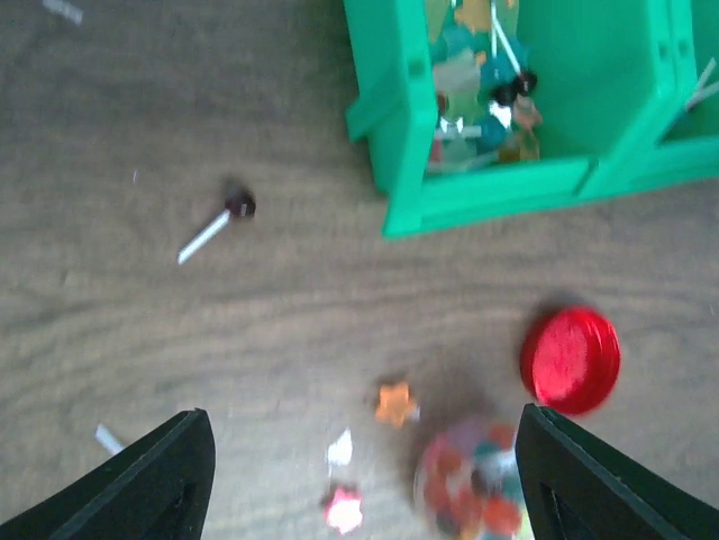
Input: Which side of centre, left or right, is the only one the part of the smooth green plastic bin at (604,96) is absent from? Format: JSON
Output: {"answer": "left"}
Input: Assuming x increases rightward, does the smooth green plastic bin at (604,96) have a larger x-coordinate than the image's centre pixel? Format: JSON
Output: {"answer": "yes"}
